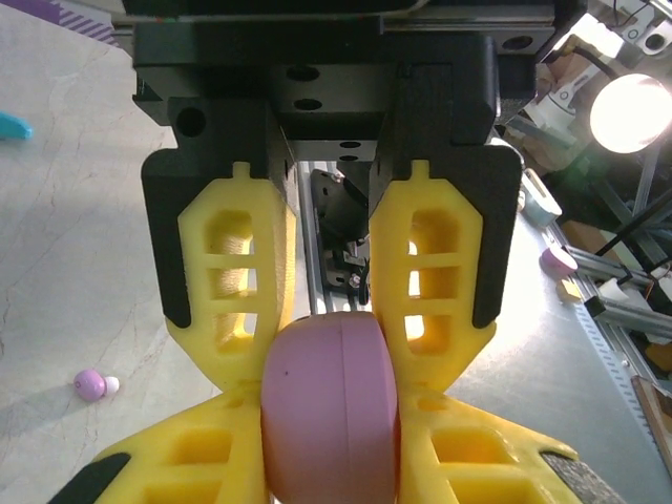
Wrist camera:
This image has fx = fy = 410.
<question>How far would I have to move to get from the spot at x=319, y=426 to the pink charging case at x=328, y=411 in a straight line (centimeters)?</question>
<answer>0.3</answer>
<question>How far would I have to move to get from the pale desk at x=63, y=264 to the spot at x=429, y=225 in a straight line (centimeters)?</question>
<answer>33.7</answer>
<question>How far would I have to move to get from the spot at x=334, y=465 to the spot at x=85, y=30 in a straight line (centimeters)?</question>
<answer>73.6</answer>
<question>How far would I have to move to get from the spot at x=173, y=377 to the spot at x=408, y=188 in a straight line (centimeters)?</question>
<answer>28.9</answer>
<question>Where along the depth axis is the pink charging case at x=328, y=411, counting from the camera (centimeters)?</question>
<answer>7.1</answer>
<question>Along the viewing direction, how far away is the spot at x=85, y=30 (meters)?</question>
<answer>0.600</answer>
